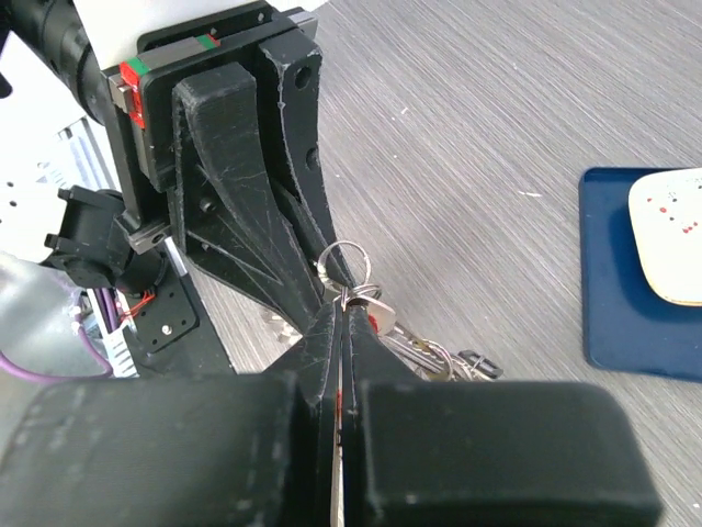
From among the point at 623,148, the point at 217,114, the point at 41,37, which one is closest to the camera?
the point at 217,114

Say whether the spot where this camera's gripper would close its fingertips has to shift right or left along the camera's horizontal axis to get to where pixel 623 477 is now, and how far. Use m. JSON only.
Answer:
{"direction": "right", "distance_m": 0.022}

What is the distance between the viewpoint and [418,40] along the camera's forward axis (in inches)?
22.22

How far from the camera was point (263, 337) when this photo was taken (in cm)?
46.5

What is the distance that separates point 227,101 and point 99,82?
65 mm

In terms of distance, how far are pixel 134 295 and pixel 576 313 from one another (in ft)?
1.56

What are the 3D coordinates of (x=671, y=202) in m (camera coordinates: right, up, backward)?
(0.310, 0.059, -0.413)

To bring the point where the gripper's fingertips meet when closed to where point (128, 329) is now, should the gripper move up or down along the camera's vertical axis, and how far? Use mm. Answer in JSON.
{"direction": "down", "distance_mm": 60}

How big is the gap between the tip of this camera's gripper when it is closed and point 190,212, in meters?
0.07

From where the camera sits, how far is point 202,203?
0.545ft

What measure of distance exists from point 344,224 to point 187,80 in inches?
14.82

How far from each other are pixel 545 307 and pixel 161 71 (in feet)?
1.30

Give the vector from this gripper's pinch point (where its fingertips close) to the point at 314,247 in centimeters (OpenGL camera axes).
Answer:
(-1.3, 2.4, -2.7)

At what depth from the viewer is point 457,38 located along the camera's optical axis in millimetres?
552

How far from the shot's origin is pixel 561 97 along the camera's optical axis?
49.2cm

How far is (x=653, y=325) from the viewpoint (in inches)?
15.29

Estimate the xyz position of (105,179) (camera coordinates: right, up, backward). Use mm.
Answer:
(-341, 115, -589)

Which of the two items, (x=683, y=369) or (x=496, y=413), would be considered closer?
(x=496, y=413)

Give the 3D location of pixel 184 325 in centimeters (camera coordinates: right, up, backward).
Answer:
(-18.9, -7.0, -48.2)

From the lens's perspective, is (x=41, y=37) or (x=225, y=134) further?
(x=41, y=37)

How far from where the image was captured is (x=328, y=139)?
1.763 ft

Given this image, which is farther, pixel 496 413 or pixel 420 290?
pixel 420 290

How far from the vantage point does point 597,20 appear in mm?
518

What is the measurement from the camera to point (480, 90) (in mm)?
517

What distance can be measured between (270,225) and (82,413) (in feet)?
0.42

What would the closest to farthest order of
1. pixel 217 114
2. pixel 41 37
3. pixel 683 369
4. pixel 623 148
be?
pixel 217 114, pixel 41 37, pixel 683 369, pixel 623 148

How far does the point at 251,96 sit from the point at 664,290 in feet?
1.31
